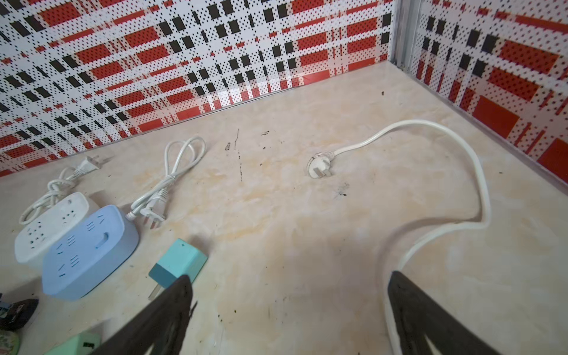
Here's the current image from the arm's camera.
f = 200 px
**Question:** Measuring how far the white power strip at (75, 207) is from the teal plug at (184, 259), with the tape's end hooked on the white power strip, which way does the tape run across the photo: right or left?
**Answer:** right

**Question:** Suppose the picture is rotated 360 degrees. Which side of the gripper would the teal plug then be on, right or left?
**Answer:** left

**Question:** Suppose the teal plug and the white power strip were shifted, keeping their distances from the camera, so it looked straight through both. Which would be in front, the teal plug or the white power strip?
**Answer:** the teal plug

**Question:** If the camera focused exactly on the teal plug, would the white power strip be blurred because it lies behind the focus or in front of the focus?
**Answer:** behind the focus

